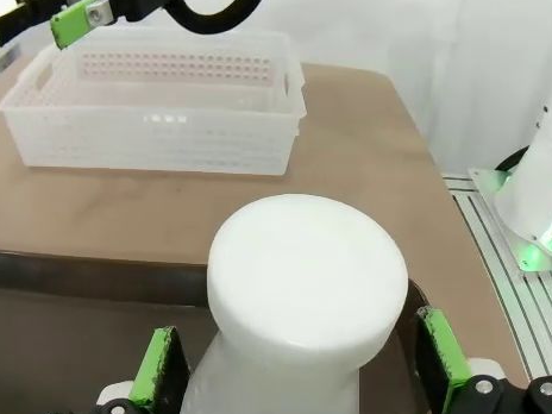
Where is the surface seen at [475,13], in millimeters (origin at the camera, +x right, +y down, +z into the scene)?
(721, -703, 1348)

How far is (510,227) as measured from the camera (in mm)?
653

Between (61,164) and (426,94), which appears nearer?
(61,164)

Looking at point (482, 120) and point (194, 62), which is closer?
point (194, 62)

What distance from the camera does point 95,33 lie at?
470 millimetres

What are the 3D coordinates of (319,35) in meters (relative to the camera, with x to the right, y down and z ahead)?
(0.146, -0.581, 1.381)

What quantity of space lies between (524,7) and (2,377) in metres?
1.763

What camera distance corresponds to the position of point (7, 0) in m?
0.836

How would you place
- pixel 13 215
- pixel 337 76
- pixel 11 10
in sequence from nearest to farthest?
pixel 11 10 → pixel 13 215 → pixel 337 76

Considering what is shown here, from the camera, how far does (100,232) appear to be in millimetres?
334

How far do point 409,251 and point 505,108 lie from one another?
157.1 centimetres

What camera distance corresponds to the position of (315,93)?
22.12 inches

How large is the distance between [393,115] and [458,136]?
4.305 ft

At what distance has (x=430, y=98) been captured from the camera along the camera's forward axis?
1.583 meters

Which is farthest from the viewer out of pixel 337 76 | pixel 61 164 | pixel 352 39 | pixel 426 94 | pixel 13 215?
pixel 426 94

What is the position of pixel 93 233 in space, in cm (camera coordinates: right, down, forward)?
(-14.9, 2.2, 33.3)

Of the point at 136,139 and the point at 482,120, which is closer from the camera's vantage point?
the point at 136,139

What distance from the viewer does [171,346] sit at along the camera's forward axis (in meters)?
0.128

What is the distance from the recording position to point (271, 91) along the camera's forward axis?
532 mm

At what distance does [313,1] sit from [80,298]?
127.9cm

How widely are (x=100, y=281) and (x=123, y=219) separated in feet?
0.268

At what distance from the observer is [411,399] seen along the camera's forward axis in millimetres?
255

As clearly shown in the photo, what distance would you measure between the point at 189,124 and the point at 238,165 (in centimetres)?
6.4
